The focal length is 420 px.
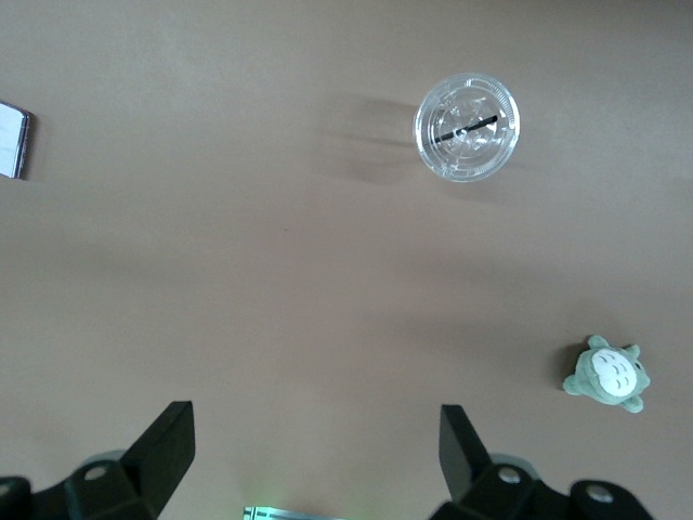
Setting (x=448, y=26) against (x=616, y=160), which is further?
(x=616, y=160)

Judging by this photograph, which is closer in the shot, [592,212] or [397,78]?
[397,78]

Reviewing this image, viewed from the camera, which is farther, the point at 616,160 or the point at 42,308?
the point at 42,308

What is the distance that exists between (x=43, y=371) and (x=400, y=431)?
53.9 centimetres

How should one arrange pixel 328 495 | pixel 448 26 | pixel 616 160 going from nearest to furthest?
pixel 448 26, pixel 616 160, pixel 328 495

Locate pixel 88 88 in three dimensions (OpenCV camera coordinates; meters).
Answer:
(-0.324, -0.215, 0.514)

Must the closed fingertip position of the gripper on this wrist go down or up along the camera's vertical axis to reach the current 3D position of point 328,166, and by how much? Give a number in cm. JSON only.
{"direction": "up", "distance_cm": 18.2}

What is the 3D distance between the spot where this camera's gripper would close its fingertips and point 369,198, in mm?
414

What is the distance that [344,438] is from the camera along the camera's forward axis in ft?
2.11

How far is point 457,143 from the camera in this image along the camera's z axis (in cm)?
45.4

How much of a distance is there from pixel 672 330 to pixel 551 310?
0.601 ft

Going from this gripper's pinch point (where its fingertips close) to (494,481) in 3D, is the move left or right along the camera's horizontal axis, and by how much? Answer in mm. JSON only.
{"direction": "right", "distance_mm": 46}

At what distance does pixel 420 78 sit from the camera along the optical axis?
513 millimetres

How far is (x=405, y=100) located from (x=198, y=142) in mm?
266

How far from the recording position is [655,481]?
2.173 ft

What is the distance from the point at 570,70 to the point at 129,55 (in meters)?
0.54

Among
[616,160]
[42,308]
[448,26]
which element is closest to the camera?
[448,26]

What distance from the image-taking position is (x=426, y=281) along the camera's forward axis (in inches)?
22.81

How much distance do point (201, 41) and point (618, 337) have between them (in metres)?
0.69

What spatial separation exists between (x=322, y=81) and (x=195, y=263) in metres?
0.29

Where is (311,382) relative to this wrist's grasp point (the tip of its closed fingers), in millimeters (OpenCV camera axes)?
(-45, 119, 455)

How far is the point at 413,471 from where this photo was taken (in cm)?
65.9

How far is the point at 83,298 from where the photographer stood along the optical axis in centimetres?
58.4

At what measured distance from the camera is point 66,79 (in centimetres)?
51.2

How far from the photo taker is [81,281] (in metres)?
0.58

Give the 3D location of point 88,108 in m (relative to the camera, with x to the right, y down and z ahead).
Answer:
(-0.327, -0.192, 0.521)

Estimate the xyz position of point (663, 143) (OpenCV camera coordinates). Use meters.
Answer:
(0.404, -0.152, 0.534)
